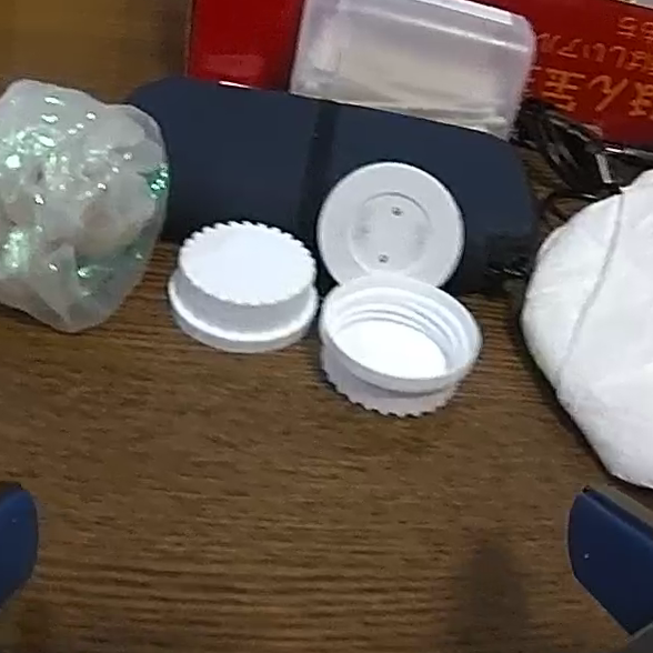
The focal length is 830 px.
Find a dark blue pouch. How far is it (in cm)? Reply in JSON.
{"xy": [305, 161], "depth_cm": 24.6}
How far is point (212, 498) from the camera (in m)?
0.18
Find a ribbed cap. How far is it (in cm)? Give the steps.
Pixel: (242, 285)
Edge pixels: (168, 287), (315, 287)
Size in pixels = 315 - 168 = 147 px
Real size: about 4.0 cm
Distance from the camera = focal length * real size / size in pixels = 830 * 4.0 / 147 = 22.6 cm
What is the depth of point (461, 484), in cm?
19.3
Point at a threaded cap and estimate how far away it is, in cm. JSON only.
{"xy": [400, 344], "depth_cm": 20.7}
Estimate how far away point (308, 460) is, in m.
0.19
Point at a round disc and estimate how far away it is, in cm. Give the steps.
Pixel: (389, 222)
Edge pixels: (317, 222), (463, 224)
Size in pixels = sqrt((463 - 317)^2 + (224 - 222)^2) = 146 px
Real size: about 4.1 cm
Distance from the camera = focal length * real size / size in pixels = 830 * 4.1 / 146 = 23.3 cm
